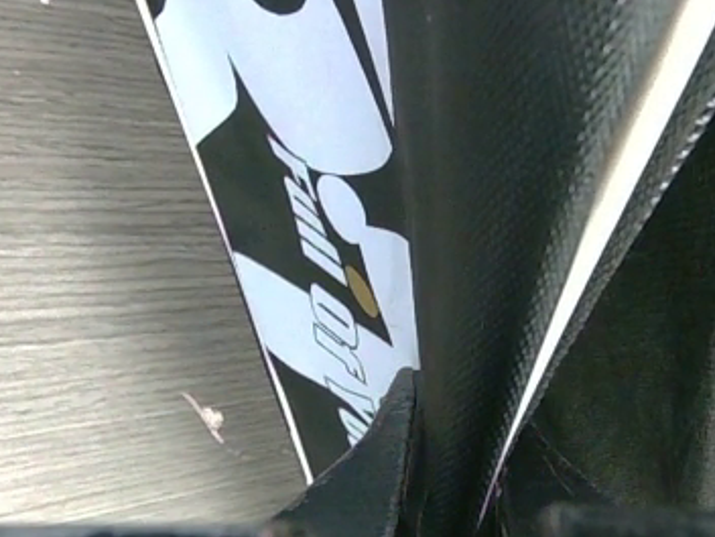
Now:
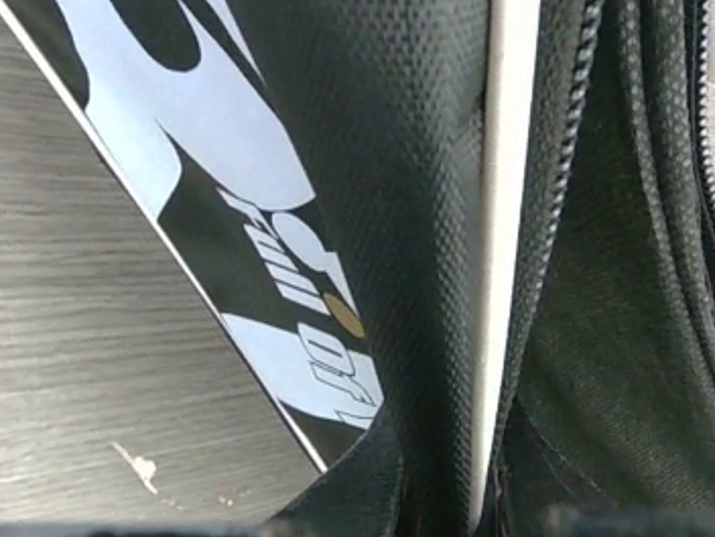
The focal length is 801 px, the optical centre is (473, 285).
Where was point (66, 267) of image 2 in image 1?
[143, 215]
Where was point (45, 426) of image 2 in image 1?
[117, 374]
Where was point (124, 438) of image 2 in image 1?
[194, 388]
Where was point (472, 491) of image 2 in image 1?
moved
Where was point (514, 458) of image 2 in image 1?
on the gripper
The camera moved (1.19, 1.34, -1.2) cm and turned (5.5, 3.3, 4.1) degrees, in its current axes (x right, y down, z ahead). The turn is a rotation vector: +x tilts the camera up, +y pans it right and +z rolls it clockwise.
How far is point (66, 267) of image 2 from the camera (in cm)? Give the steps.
Same point in image 1: (143, 215)
Lens distortion: small
Corrected for the turn = (143, 215) rotated by (-5.5, -3.3, -4.1) degrees = (87, 317)
Parallax in y = 317 − 267 = 50 px
Pixels from centre = 317 − 285 = 32 px
Depth = (focal length × move down − pixels from centre × move ahead) / parallax = (801 × 1.34 − 32 × (-1.2)) / 50 = (1073.34 − (-38.4)) / 50 = 1111.74 / 50 = 22.2 cm
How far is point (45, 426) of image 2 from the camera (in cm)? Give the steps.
Same point in image 1: (117, 374)
Lens distortion: small
Corrected for the turn = (117, 374) rotated by (-5.5, -3.3, -4.1) degrees = (64, 485)
Parallax in y = 485 − 426 = 59 px
Pixels from centre = 485 − 285 = 200 px
Depth = (focal length × move down − pixels from centre × move ahead) / parallax = (801 × 1.34 − 200 × (-1.2)) / 59 = (1073.34 − (-240)) / 59 = 1313.34 / 59 = 22.3 cm
